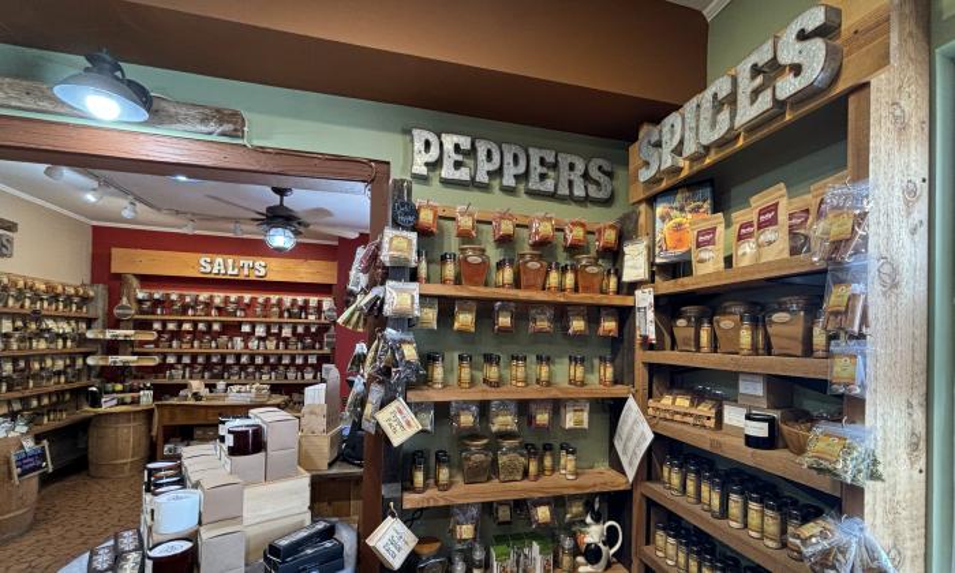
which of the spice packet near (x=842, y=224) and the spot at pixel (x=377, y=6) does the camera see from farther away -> The spot at pixel (x=377, y=6)
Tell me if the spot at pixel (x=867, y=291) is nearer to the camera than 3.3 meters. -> Yes
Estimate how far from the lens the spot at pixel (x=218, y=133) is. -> 2.02 meters
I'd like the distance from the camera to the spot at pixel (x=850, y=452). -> 1.34 meters
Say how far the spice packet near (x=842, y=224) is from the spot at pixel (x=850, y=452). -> 0.57 meters
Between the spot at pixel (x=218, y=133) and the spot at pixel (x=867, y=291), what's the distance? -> 2.10 meters
